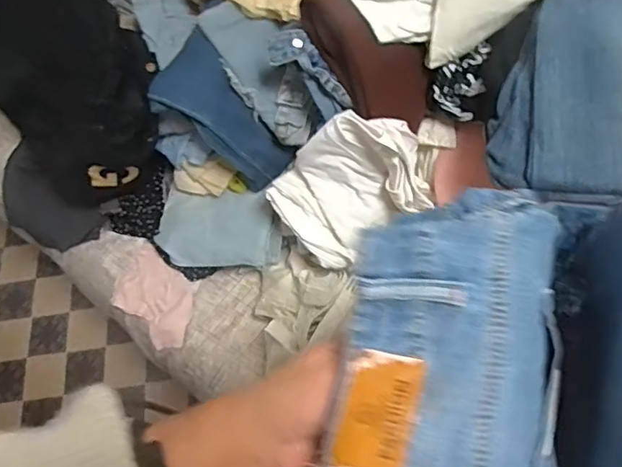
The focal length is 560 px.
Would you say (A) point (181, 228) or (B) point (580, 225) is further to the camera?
(A) point (181, 228)

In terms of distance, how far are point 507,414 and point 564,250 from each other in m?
0.146

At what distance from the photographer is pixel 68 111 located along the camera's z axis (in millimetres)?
865

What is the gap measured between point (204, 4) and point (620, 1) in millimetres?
549

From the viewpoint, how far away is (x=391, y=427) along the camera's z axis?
0.953 ft

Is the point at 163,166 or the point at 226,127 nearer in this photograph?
the point at 226,127

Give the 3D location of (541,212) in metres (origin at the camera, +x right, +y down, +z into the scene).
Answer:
(0.132, -0.012, 0.314)

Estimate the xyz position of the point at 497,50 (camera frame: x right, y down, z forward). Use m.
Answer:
(0.215, -0.210, 0.628)

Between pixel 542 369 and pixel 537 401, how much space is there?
0.66 inches

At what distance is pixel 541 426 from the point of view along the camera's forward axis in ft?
0.983

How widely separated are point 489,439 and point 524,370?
0.130ft

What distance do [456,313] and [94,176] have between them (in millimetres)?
709

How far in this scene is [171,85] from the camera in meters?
0.758

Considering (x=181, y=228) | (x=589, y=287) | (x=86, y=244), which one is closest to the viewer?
(x=589, y=287)

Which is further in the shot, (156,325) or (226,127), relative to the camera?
(156,325)

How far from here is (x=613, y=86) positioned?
502 mm

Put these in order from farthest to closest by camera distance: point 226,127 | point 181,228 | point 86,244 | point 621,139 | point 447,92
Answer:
point 86,244 → point 181,228 → point 226,127 → point 447,92 → point 621,139

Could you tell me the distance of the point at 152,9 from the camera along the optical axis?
851 millimetres

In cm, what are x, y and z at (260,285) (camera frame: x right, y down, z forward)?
(-7.8, 8.0, 89.1)

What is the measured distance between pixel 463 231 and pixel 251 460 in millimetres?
177

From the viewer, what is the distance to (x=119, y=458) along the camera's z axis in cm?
31.2

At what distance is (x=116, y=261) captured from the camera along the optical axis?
0.970 meters

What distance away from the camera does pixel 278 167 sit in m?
0.793
